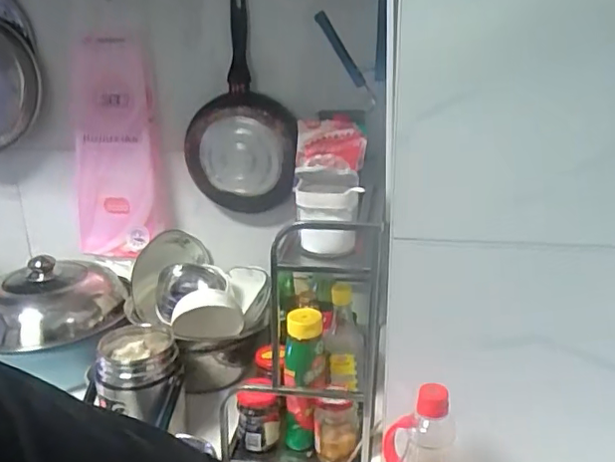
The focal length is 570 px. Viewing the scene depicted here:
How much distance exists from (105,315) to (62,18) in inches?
27.42

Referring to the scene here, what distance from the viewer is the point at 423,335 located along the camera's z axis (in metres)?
0.759

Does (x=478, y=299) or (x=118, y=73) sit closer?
(x=478, y=299)

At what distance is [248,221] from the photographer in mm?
1277

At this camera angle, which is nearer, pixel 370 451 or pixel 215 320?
pixel 370 451

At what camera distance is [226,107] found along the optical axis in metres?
1.253

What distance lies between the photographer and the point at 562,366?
71.0 centimetres

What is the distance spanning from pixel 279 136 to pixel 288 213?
0.532 ft

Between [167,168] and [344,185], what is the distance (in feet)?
2.031

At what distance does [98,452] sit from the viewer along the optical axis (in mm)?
278

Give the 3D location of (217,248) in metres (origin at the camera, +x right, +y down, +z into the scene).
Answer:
(-0.214, 0.041, 1.361)

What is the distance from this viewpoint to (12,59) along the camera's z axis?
4.420 ft

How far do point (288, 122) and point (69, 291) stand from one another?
22.49 inches

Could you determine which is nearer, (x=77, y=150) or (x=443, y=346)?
(x=443, y=346)

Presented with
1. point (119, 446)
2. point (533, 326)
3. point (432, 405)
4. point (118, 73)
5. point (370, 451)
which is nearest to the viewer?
point (119, 446)

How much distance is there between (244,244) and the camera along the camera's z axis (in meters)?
1.332

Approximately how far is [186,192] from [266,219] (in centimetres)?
20.2

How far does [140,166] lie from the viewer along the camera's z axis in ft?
4.120

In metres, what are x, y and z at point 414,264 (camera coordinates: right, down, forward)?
(0.134, 0.042, 0.716)

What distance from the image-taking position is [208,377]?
1127mm

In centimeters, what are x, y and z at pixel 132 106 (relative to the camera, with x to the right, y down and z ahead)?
(-39.2, -28.0, 128.5)

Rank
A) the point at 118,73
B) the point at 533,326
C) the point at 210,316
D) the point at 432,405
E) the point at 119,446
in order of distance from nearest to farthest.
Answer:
the point at 119,446, the point at 432,405, the point at 533,326, the point at 210,316, the point at 118,73

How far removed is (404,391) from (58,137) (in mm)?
999
